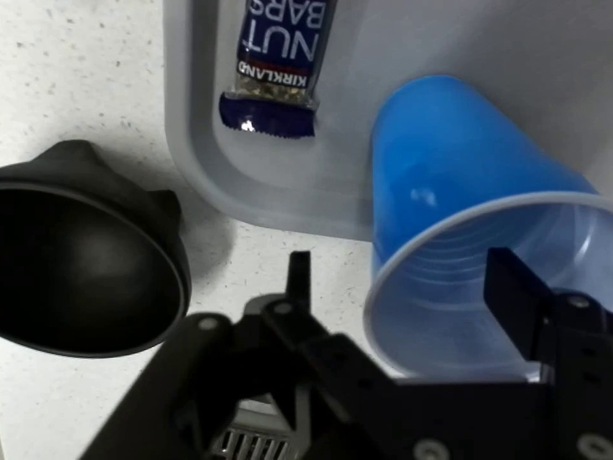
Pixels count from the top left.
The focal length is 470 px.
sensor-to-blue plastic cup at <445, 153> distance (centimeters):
15.7
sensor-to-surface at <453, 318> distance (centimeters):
19.4
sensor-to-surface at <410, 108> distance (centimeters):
19.8
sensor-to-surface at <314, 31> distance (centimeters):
19.1
